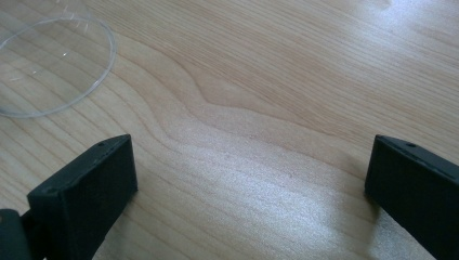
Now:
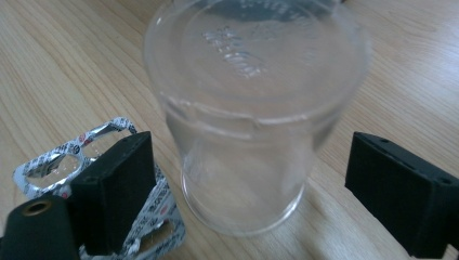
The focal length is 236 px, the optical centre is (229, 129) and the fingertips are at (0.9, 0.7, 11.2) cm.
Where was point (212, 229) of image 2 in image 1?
[7, 116]
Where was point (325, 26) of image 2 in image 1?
out of view
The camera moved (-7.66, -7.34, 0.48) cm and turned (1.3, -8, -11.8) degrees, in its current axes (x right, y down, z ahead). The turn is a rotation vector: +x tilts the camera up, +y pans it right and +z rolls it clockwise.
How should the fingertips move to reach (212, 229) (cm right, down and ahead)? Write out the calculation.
In image 1: (7, 116)
Lens distortion: small
With the camera's turn undone = (7, 116) rotated by (-1.3, 8, 11.8) degrees = (68, 85)
Parallax in x = 68 - 212 = -144 px
Pixels from centre = 68 - 229 = -161 px
Depth = (focal length * move right - pixels from centre * move ahead) / parallax = (236 * (-7.66) - (-161) * 0.48) / (-144) = (-1807.76 - (-77.28)) / (-144) = -1730.48 / (-144) = 12.0 cm
Right of the camera = (x - centre x) * depth / focal length = (212 - 229) * 12.0 / 236 = -0.9 cm
Down from the camera = (y - centre y) * depth / focal length = (229 - 129) * 12.0 / 236 = 5.1 cm
Offset = (right, down, depth) - fingertips = (-0.9, 5.1, 12.0) - (0.9, 0.7, 11.2) = (-1.8, 4.4, 0.8) cm
Would closing now pinch that exact spot? no
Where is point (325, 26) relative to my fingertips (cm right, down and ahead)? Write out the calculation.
In image 1: out of view, so can't triangulate
Estimated depth: about 17.6 cm
Right of the camera = (x - centre x) * depth / focal length = (325 - 229) * 17.6 / 236 = 7.2 cm
Down from the camera = (y - centre y) * depth / focal length = (26 - 129) * 17.6 / 236 = -7.7 cm
Offset = (right, down, depth) - fingertips = (7.2, -7.7, 17.6) - (0.9, 0.7, 11.2) = (6.3, -8.4, 6.4) cm
Would closing now pinch that exact spot? no
